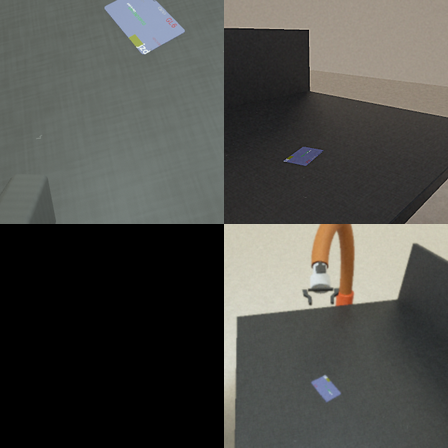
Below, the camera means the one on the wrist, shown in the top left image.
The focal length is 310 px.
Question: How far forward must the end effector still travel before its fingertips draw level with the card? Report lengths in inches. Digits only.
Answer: 10.8

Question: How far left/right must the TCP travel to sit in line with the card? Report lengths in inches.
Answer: left by 0.1

